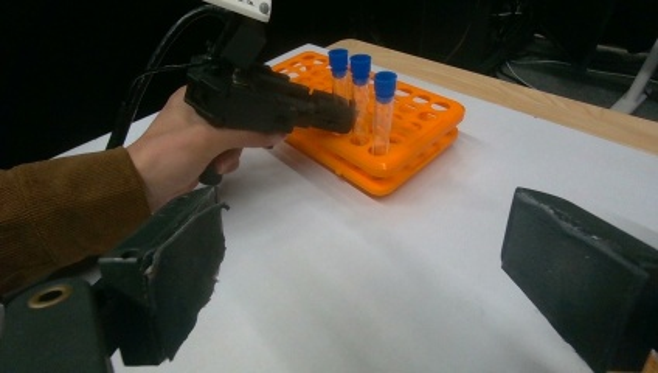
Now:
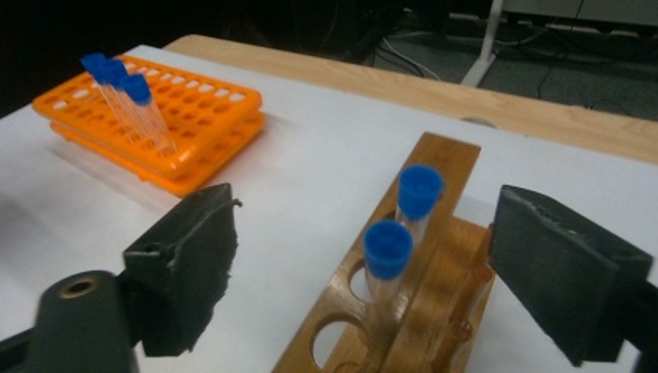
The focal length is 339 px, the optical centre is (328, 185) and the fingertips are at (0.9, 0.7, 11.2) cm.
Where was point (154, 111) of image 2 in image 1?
[389, 109]
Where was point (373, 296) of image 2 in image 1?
out of view
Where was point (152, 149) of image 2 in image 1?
[361, 146]
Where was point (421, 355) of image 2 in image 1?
out of view
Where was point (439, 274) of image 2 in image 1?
out of view
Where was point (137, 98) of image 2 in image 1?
[381, 95]
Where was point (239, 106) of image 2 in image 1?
[445, 117]
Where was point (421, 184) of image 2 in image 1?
out of view
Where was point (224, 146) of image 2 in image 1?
[423, 155]
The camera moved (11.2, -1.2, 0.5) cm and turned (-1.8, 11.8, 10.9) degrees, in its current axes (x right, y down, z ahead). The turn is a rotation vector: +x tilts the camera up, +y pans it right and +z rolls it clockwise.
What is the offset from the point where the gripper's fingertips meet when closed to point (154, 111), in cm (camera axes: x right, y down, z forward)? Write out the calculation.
Match in image 1: (389, 109)
Lens distortion: small
With the camera's turn undone = (389, 109) rotated by (1.8, -11.8, -10.9) degrees = (303, 95)
Shift in x = 303 - 154 = 149 px
Pixels from centre = 303 - 328 = -25 px
Depth = (focal length · move right - pixels from centre · move ahead) / shift = (339 · 11.2 - (-25) · 0.5) / 149 = (3796.8 - (-12.5)) / 149 = 3809.3 / 149 = 25.6 cm
Right of the camera ≈ -13.3 cm
Down from the camera ≈ -5.7 cm
Offset = (right, down, depth) - fingertips = (-13.3, -5.7, 25.6) - (0.9, 0.7, 11.2) = (-14.2, -6.4, 14.4) cm
Is that point where the fingertips would close? no
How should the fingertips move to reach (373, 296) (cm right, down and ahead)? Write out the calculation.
Match in image 1: out of view, so can't triangulate
Depth by eye ≈ 13.5 cm
Right of the camera = (x - centre x) · depth / focal length = (373 - 328) · 13.5 / 339 = 1.8 cm
Down from the camera = (y - centre y) · depth / focal length = (296 - 185) · 13.5 / 339 = 4.4 cm
Offset = (right, down, depth) - fingertips = (1.8, 4.4, 13.5) - (0.9, 0.7, 11.2) = (0.9, 3.7, 2.3) cm
Is that point where the fingertips would close? no
